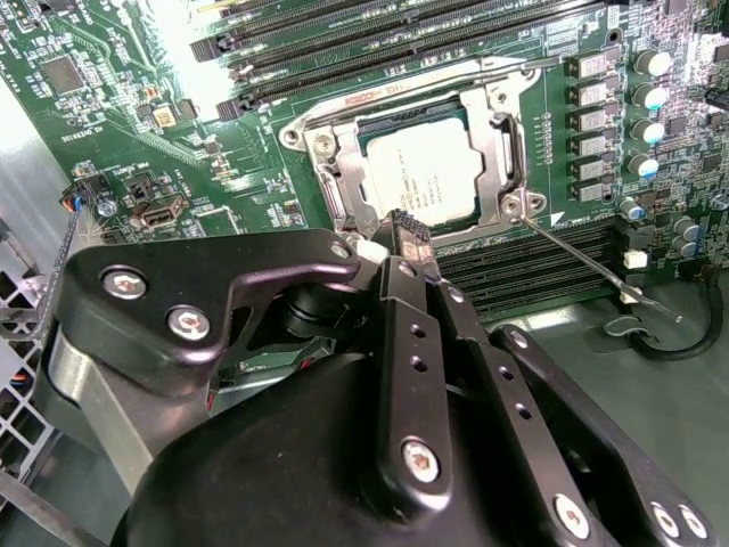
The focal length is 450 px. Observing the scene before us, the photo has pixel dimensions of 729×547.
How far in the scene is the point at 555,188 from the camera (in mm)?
195

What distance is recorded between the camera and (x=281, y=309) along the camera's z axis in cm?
11.0

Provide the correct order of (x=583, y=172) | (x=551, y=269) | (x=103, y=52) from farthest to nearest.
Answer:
(x=551, y=269) > (x=583, y=172) > (x=103, y=52)

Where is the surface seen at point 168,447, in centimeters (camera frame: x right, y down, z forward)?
(-2.6, 2.4, 6.1)

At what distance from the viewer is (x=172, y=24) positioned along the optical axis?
157 mm

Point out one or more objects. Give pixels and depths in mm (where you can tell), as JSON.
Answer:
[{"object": "cpu cover", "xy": [500, 137], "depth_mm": 175}, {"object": "thin locking lever", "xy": [598, 269], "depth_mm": 209}, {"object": "green circuit board", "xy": [172, 149], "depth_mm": 182}, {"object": "black cable", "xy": [672, 353]}]

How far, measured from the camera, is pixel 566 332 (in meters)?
0.23

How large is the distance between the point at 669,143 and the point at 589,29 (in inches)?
2.43

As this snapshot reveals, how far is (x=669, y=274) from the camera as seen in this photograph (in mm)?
223

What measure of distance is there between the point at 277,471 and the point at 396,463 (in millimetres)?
16

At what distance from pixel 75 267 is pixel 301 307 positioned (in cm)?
5.1

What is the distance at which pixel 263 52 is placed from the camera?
16.0 cm

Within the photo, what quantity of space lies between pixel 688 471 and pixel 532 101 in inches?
5.80

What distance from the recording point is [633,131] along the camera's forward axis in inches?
7.08

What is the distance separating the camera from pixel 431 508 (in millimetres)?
60

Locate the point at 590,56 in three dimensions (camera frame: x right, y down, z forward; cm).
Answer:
(8.2, -7.7, 16.1)

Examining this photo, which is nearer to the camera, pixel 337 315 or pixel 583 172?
pixel 337 315
